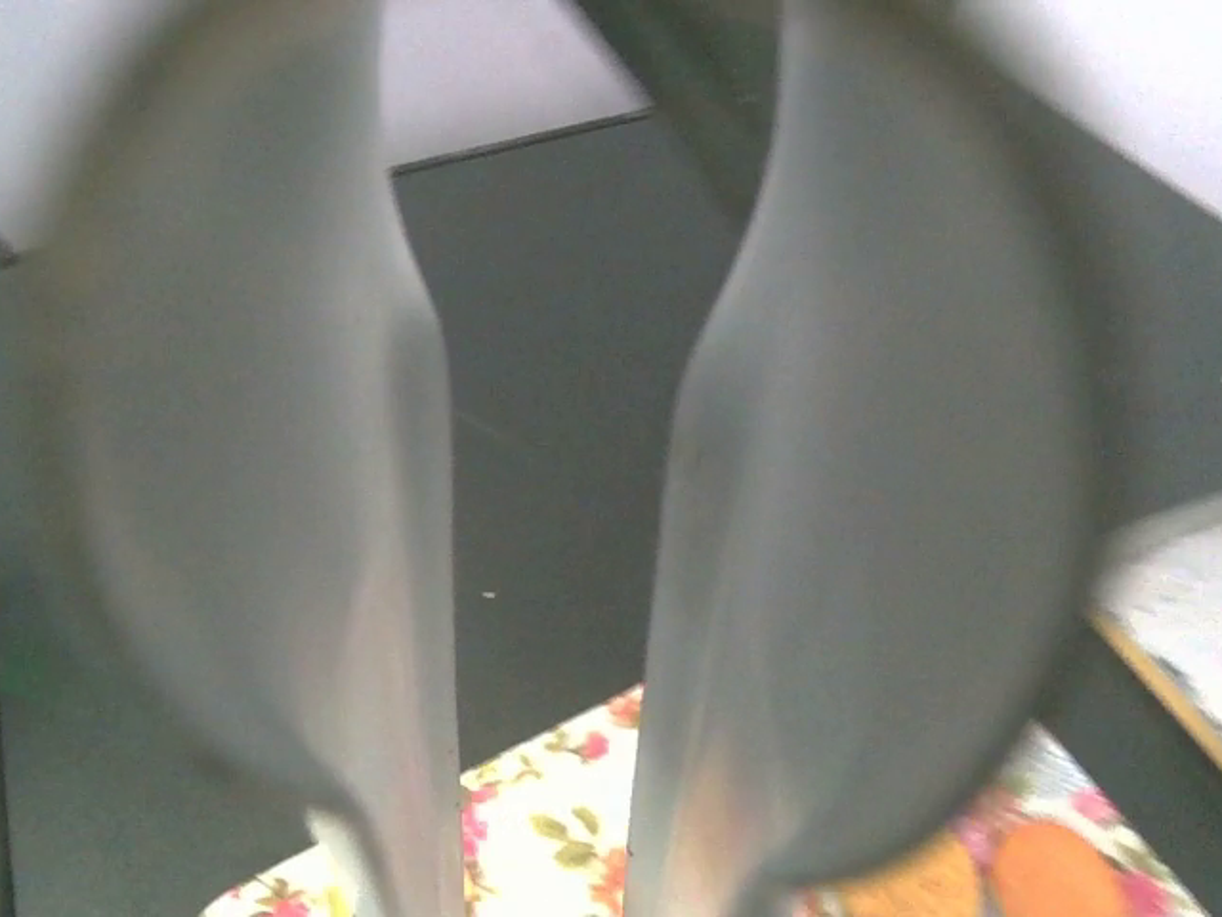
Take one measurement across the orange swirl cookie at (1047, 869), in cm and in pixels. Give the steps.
Physical span ≈ 4.0 cm
Endpoints: (991, 869), (1112, 869)
Apparent span = 1112 − 991 = 121 px
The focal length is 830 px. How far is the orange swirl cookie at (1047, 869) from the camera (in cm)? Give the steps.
Depth = focal length × physical span ÷ apparent span = 830 × 4.0 ÷ 121 = 27.4 cm
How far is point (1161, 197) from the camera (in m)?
0.522
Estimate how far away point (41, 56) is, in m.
0.447
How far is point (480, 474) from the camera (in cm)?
37.4
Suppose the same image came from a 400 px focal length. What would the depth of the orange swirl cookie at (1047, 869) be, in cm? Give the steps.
Depth = focal length × physical span ÷ apparent span = 400 × 4.0 ÷ 121 = 13.2 cm
